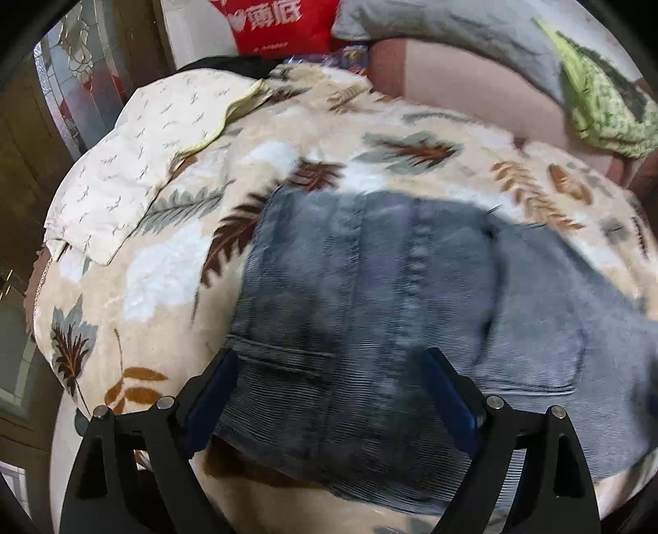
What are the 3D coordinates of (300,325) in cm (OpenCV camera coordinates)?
(-1.3, 2.1, 12.4)

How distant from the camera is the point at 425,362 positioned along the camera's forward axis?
10.0 cm

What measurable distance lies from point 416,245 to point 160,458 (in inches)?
5.57

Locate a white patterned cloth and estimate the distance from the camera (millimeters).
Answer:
(136, 156), 246 millimeters

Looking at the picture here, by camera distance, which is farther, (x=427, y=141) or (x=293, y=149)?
(x=427, y=141)

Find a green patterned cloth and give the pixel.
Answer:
(600, 107)

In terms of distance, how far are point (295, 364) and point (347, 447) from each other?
1.83 inches

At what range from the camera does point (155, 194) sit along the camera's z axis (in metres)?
0.24

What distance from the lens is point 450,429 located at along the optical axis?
72 millimetres

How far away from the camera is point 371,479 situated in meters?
0.09

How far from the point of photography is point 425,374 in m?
0.10

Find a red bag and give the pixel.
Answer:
(284, 24)

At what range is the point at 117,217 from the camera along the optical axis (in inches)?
8.10

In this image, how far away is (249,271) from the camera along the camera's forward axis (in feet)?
0.48

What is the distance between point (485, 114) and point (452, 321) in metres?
0.57

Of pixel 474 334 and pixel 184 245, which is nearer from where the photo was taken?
pixel 474 334

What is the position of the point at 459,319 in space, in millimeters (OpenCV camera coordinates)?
(66, 19, 113)

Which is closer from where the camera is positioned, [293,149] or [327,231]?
[327,231]

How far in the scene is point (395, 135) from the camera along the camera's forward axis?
0.30 metres
